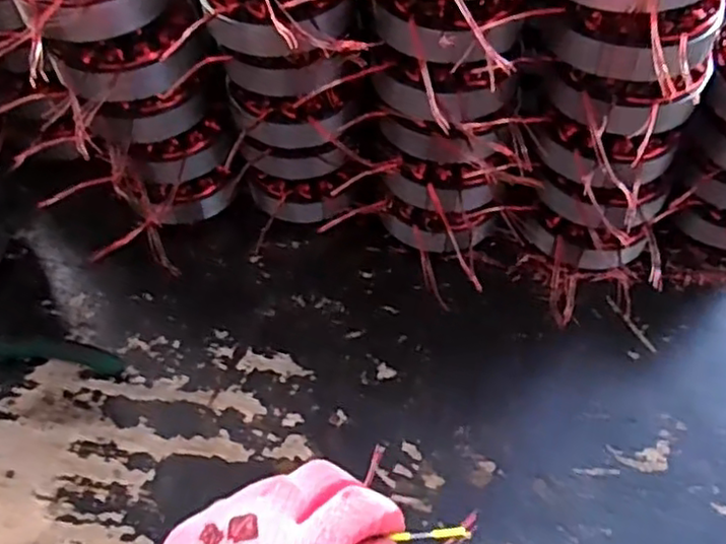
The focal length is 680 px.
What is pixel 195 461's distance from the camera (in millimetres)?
396

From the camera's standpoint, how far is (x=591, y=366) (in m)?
0.437

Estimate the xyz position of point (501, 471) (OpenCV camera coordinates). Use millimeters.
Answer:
(77, 111, 397)

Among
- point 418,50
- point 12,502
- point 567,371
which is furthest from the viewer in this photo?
point 567,371

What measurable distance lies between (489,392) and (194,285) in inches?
7.95

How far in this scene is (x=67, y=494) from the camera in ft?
1.260

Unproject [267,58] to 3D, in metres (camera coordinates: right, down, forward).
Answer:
(-0.053, -0.119, 0.372)

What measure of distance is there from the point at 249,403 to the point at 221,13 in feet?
0.735

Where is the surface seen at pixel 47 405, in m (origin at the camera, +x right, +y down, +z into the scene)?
(-0.188, 0.078, 0.414)

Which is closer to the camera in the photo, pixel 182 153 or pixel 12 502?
pixel 12 502

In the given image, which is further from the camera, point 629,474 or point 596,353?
point 596,353

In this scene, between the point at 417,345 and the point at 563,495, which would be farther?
the point at 417,345

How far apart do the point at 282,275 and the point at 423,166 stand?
0.123 meters

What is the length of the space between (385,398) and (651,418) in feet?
0.520

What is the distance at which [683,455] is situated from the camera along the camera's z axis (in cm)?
40.5

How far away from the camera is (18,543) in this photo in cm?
36.8

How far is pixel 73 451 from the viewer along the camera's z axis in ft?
1.310

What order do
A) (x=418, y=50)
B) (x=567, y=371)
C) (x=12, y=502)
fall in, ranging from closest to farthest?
(x=418, y=50), (x=12, y=502), (x=567, y=371)

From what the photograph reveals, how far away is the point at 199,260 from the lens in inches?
18.64

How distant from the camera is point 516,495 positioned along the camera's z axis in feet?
1.281

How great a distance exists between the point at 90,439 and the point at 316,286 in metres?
0.164

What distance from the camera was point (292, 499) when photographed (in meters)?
0.301

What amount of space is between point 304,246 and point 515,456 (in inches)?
7.75
